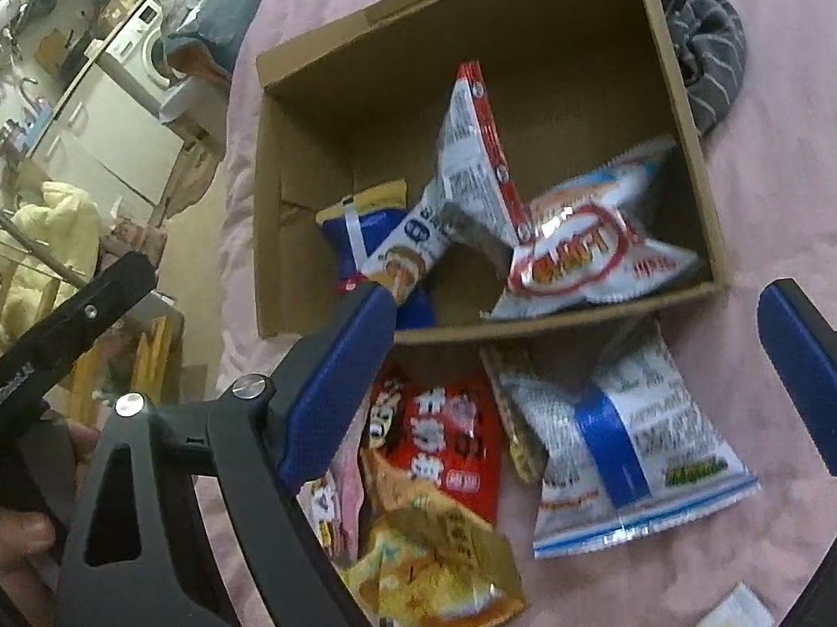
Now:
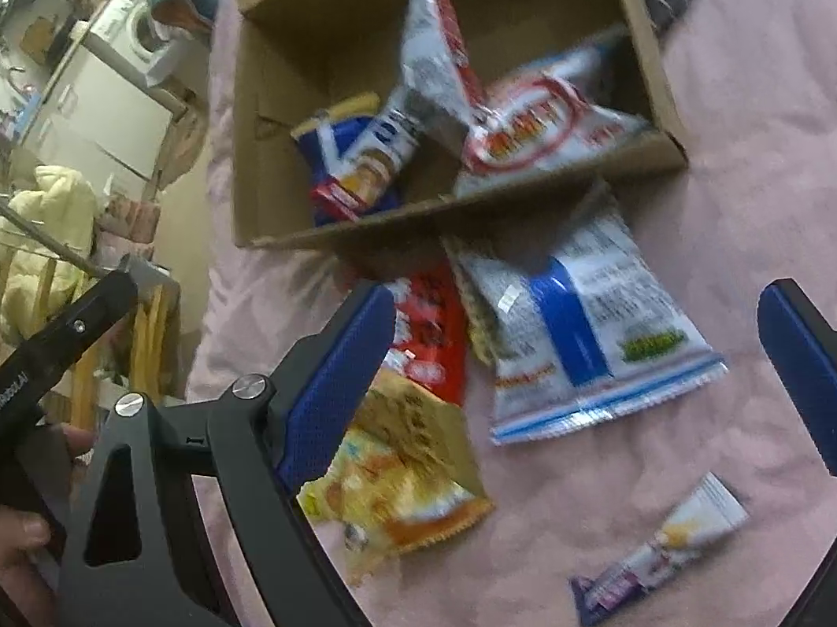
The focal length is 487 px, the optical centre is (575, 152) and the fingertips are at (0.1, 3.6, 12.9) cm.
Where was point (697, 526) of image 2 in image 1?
out of view
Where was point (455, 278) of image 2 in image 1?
[492, 389]
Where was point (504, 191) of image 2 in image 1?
[550, 322]
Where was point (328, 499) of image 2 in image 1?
[363, 593]
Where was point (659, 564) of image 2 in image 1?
out of view
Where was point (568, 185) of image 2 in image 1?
[617, 318]
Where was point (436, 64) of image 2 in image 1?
[476, 177]
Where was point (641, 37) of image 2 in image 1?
[694, 158]
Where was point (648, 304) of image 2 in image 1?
[692, 436]
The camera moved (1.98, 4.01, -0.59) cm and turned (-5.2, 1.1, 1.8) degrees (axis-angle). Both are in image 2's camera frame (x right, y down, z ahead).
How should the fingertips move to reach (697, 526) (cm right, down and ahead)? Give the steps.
Same point in image 1: out of view, so can't triangulate
Depth ~ 14.3 cm
Right of the camera ~ 4.7 cm
Down from the camera ~ 14.6 cm
From the fingertips = (right, down, depth) - fingertips = (4.7, 14.6, 14.3) - (0.1, 3.6, 12.9) = (4.6, 11.0, 1.4) cm
Would closing now pinch that exact spot? no
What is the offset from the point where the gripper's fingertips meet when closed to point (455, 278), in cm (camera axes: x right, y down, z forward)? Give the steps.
Same point in image 1: (492, 389)
Lens distortion: too large to triangulate
Depth ~ 25.4 cm
Right of the camera ~ -6.6 cm
Down from the camera ~ 6.9 cm
From the fingertips = (right, down, depth) - fingertips = (-6.6, 6.9, 25.4) - (0.1, 3.6, 12.9) = (-6.7, 3.3, 12.5) cm
Would closing now pinch that exact spot? no
